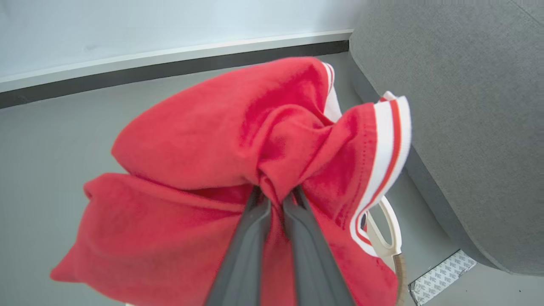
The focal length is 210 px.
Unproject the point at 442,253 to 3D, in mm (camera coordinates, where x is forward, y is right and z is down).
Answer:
(425, 362, 194)

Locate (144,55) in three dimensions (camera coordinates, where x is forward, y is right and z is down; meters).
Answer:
(0.448, -0.279, -0.235)

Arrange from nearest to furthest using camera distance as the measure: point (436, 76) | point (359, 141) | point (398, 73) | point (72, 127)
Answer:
point (359, 141), point (436, 76), point (398, 73), point (72, 127)

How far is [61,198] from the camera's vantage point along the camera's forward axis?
37.0 centimetres

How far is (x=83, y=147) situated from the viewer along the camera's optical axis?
16.33 inches

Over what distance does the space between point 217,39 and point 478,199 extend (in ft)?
1.94

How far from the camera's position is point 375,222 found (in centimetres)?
43.1

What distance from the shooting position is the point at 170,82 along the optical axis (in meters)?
0.51

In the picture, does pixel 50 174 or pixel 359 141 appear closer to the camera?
pixel 359 141

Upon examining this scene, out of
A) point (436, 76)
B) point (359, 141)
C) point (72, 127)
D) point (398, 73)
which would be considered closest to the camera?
point (359, 141)

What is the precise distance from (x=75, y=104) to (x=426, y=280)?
83.4cm

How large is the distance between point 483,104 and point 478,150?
2.56 inches

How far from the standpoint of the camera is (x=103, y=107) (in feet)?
1.50

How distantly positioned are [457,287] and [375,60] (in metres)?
0.49

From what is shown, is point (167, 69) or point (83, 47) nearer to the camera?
point (83, 47)

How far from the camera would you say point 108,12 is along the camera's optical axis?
360 mm

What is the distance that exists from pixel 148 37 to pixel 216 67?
0.16 metres

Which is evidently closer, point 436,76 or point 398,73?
point 436,76

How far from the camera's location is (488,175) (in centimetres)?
28.4

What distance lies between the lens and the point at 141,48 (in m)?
0.44

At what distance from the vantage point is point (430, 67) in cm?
32.1

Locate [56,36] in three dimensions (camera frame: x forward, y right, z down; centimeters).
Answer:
(35.8, -39.7, -23.2)

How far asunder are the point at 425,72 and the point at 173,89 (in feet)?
1.71
